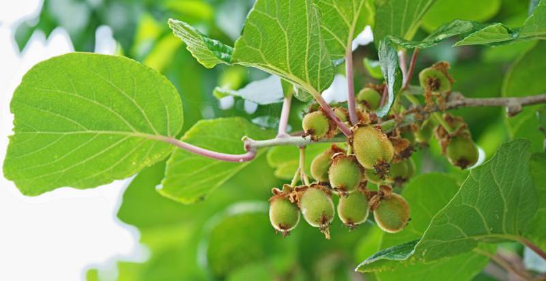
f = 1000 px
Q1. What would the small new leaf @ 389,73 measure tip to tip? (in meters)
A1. ~0.043 meters

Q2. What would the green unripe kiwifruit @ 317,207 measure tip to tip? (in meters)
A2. ~0.032 meters

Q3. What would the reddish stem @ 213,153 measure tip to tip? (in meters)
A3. ~0.057 meters

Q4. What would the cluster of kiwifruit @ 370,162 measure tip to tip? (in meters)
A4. ~0.135 meters

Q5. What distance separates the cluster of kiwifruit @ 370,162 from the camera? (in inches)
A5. ~22.0 inches

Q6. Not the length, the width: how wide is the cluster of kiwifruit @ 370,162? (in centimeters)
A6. ~8.7 centimeters

